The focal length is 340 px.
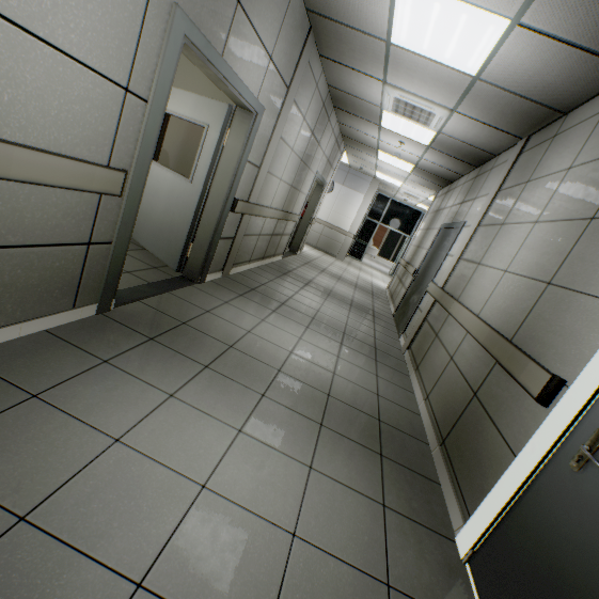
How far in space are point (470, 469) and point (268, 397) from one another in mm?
1497

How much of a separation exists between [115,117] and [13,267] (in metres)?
1.07

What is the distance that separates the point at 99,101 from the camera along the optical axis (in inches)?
78.7

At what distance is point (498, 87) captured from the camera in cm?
369

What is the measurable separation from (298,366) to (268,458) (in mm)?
1366

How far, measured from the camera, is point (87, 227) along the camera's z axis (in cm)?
230

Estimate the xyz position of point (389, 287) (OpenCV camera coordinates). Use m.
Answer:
(2.82, -0.34, 10.75)

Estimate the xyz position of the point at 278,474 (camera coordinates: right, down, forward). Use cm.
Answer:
(-12, 102, 193)

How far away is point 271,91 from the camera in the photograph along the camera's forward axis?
4.01 m

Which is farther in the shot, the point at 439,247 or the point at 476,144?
the point at 439,247

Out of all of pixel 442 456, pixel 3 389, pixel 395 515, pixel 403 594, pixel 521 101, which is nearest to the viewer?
pixel 403 594

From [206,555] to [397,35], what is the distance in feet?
14.9

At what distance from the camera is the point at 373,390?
3.55 metres

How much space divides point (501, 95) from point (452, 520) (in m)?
4.16

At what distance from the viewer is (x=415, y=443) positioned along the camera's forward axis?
2.89 meters

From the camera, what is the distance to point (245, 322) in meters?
3.81

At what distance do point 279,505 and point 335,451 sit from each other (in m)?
0.71

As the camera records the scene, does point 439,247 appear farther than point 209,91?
Yes

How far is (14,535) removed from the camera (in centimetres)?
118

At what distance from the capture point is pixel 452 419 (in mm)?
2838

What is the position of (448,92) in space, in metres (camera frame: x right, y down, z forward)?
(1.81, -2.49, 4.23)

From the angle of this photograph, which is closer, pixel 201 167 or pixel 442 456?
pixel 442 456

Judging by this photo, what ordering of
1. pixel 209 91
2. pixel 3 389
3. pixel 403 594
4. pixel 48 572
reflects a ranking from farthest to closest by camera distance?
pixel 209 91 > pixel 3 389 > pixel 403 594 > pixel 48 572
